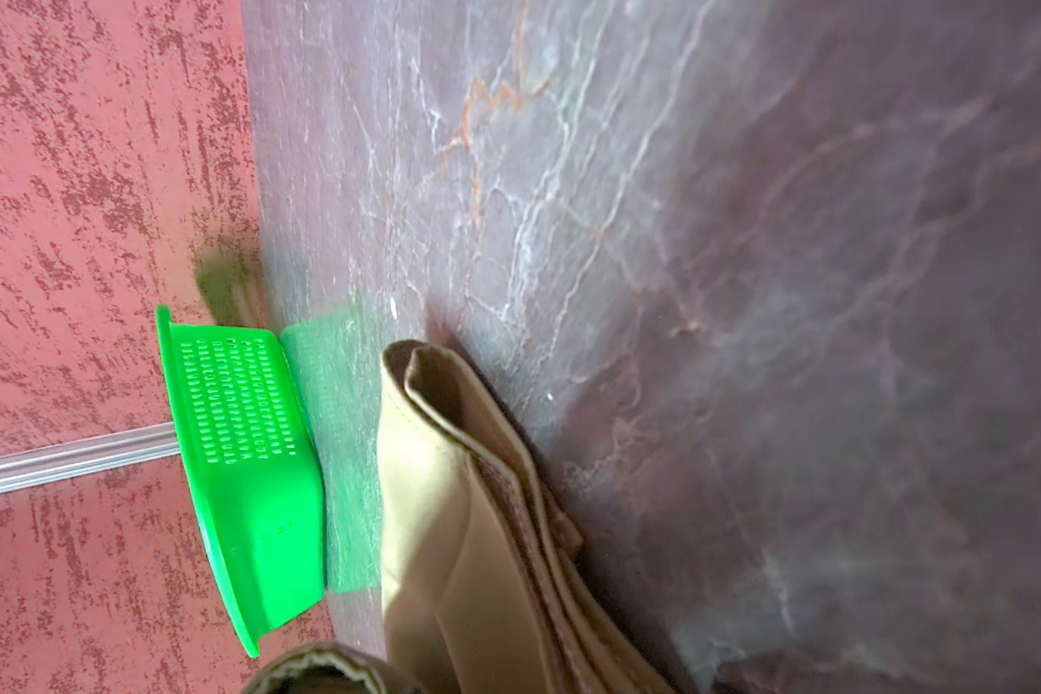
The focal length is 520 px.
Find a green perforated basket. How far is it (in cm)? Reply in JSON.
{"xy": [251, 462], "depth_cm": 45.1}
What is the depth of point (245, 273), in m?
0.586
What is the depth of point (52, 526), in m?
0.700
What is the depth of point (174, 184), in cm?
45.9
